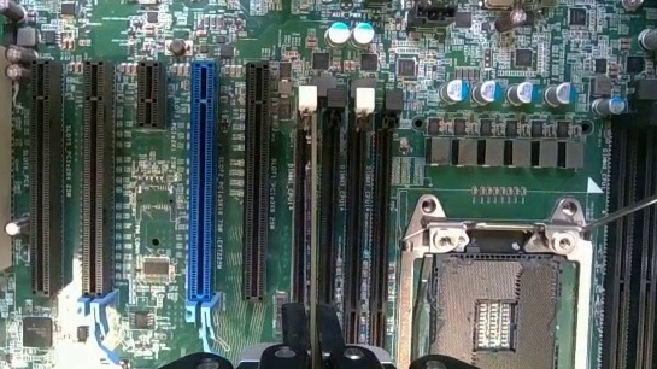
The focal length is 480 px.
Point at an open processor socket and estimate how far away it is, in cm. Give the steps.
Location: (492, 312)
Edges: (399, 300), (589, 304)
Apparent size = sqrt((589 - 399)^2 + (304 - 300)^2) = 190 px
Actual size: about 7.7 cm
Depth = focal length * actual size / apparent size = 480 * 7.7 / 190 = 19.5 cm
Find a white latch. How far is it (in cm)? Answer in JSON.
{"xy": [309, 98], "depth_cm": 16.9}
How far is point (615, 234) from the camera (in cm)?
18.6
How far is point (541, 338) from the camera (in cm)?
18.8
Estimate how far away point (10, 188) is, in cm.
18.4
